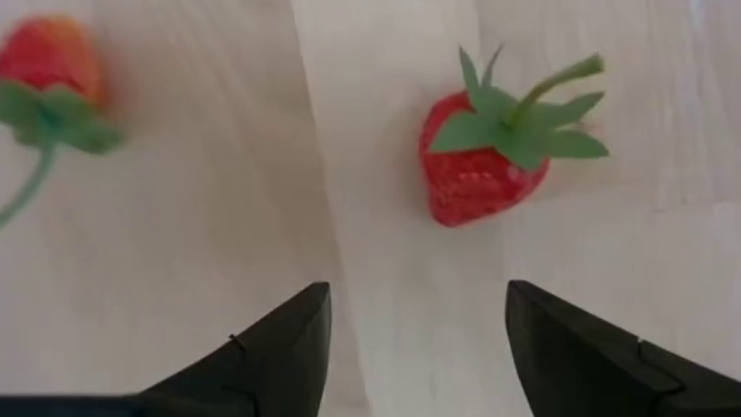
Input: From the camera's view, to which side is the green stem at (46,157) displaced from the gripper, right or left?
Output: Left.
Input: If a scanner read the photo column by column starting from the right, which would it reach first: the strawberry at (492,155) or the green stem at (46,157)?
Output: The strawberry.
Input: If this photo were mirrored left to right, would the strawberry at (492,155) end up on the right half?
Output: No.
